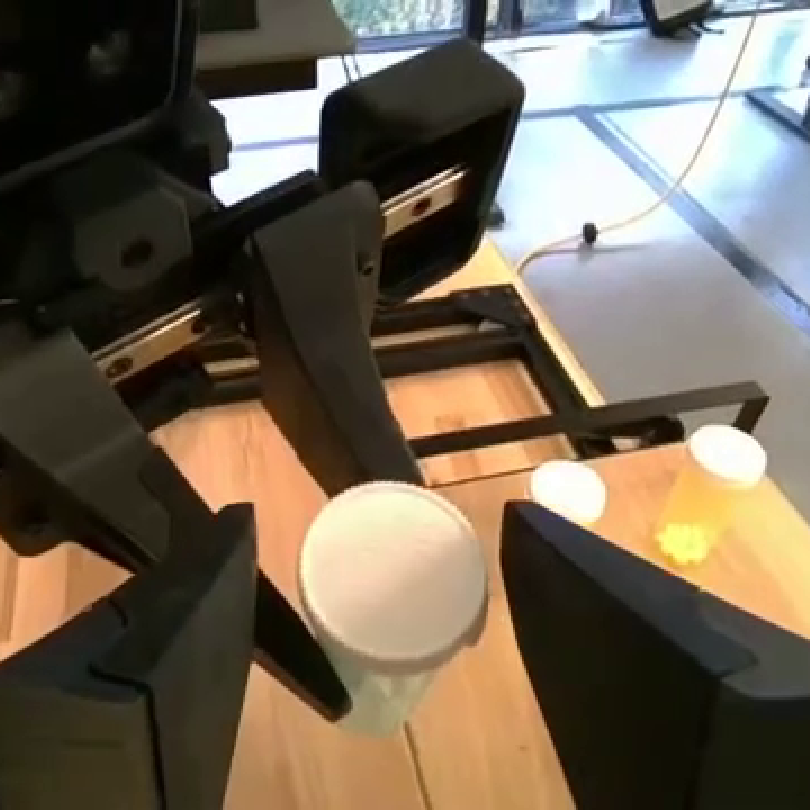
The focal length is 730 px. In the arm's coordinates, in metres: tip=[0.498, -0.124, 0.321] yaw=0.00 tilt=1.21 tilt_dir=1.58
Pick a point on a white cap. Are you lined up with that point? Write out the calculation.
White cap: pixel (390, 559)
Where the gripper would land if it went straight down: (392, 554)
Gap right in the picture ≈ 0.000 m
Gap up in the picture ≈ 0.000 m
Picture right, in the arm's axes = (cos(yaw), sin(yaw)) = (cos(0.00), sin(0.00)) = (1.000, 0.000)
Picture up, in the arm's axes = (-sin(yaw), cos(yaw)) = (0.000, 1.000)
Move = gap right * picture right + gap up * picture up = 0.000 * (1.000, 0.000) + 0.000 * (0.000, 1.000) = (0.000, 0.000) m
New position = tip + move = (0.498, -0.124) + (0.000, 0.000) = (0.498, -0.124) m
Length of the move = sqrt(0.000^2 + 0.000^2) = 0.000 m
Lined up (within 0.02 m)? 0.000 < 0.02, so yes
